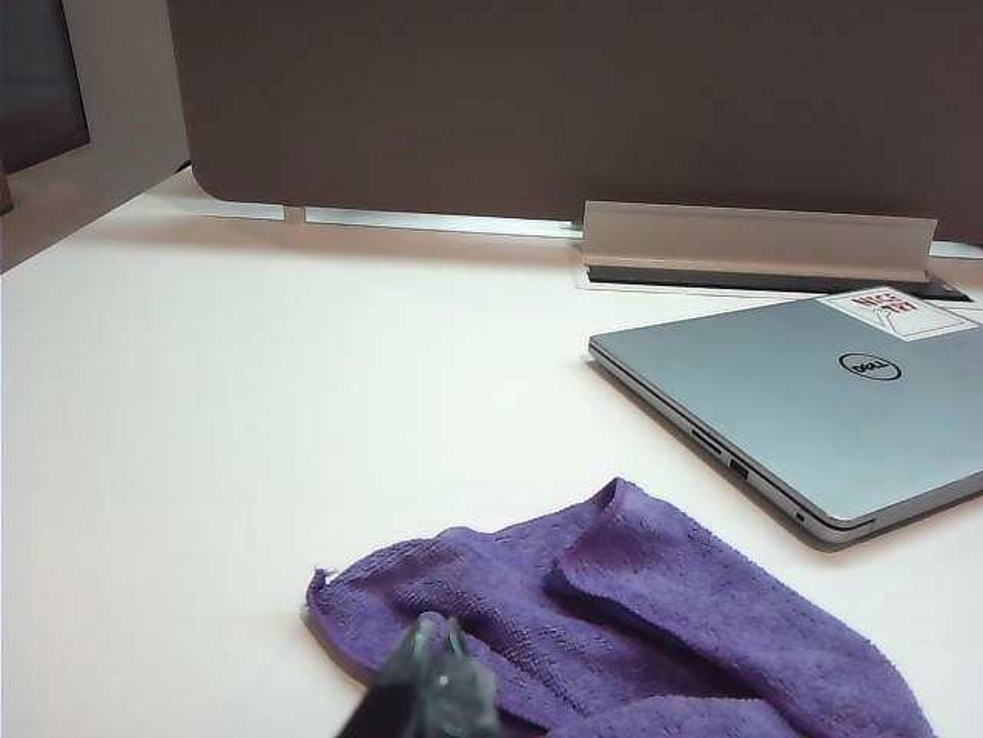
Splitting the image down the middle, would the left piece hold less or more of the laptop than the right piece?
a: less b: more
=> a: less
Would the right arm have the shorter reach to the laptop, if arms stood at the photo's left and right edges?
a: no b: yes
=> b: yes
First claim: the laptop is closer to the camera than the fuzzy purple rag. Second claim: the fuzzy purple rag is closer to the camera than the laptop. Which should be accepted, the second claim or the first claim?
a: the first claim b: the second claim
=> b: the second claim
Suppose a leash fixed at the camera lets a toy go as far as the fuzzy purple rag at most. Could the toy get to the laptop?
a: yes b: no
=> b: no
